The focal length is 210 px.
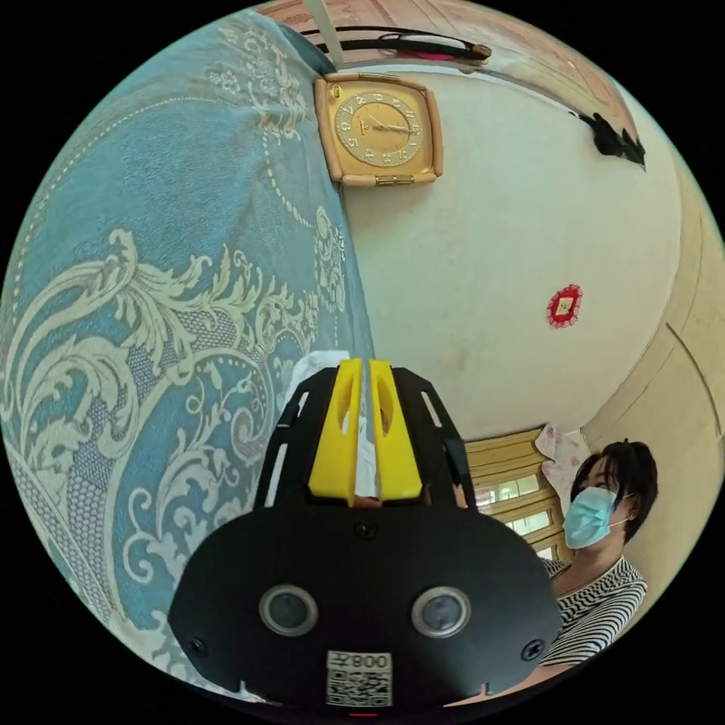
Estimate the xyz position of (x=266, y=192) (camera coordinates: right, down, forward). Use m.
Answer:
(-0.127, -0.230, 0.203)

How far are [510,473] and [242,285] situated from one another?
2.699 metres

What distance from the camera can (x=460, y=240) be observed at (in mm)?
799

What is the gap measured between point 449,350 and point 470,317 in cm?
25.8

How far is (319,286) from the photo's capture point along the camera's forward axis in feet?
1.366

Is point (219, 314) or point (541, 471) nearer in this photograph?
point (219, 314)

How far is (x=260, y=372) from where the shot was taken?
7.99 inches

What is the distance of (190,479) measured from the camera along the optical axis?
0.100m

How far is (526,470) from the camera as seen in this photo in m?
1.809

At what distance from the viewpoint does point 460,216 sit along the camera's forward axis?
71.9cm

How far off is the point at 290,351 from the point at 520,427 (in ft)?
9.109

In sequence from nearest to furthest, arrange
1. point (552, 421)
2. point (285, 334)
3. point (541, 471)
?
point (285, 334) < point (541, 471) < point (552, 421)

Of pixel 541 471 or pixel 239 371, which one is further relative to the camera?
pixel 541 471

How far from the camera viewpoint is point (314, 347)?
0.369 m

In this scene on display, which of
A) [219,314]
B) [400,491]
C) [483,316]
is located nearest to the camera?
[400,491]

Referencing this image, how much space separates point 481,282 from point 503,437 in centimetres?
204.1

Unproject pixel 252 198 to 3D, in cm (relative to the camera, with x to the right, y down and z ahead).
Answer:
(-12.7, -19.5, 17.6)

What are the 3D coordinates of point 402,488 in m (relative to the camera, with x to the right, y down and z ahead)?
(0.012, 0.039, 0.062)

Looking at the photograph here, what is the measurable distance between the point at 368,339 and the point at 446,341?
0.522 meters

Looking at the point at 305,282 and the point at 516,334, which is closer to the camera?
the point at 305,282

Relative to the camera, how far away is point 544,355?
1260 millimetres

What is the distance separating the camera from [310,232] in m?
0.364

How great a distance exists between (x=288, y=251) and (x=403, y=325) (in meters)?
0.935
